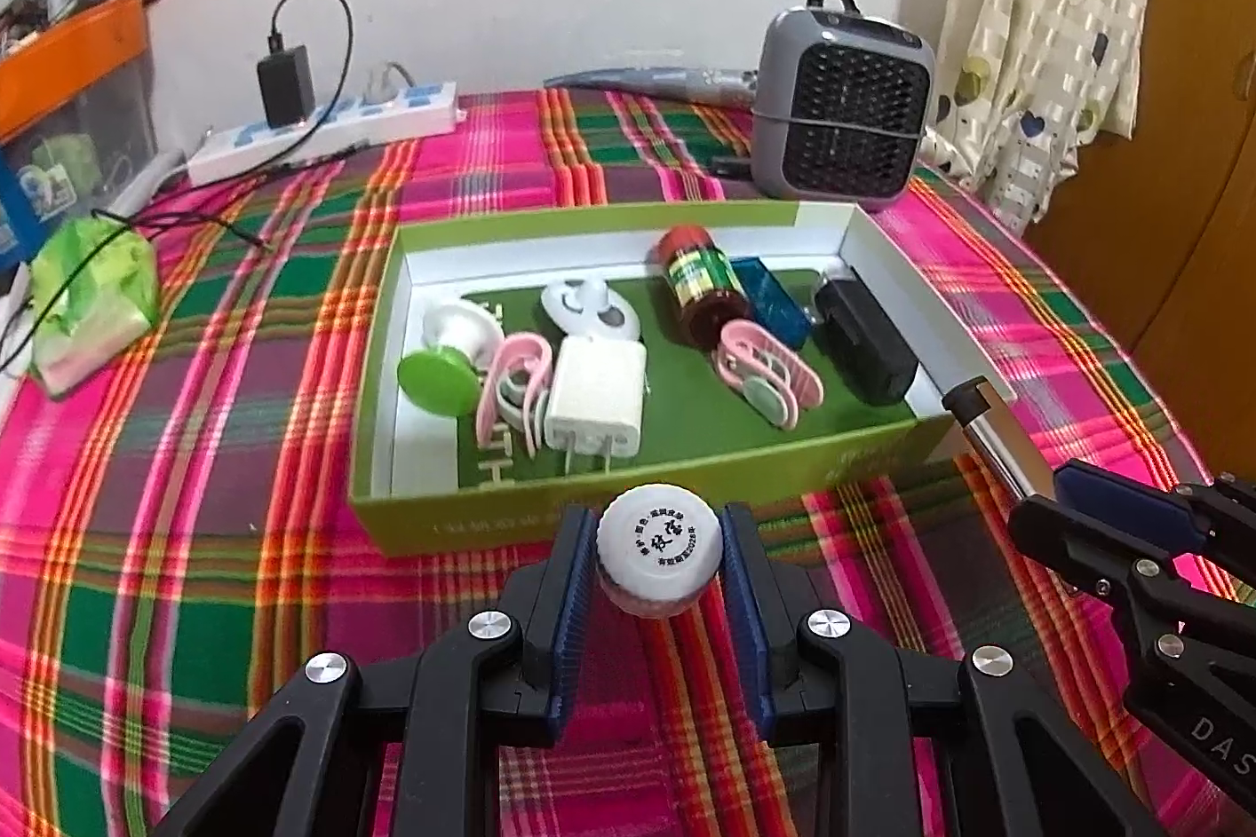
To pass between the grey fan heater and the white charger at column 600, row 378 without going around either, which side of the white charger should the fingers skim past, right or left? right
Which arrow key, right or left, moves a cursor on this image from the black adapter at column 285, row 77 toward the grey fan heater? right
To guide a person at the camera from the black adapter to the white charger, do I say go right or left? right
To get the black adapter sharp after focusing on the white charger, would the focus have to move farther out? yes
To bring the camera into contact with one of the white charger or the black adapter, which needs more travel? the black adapter
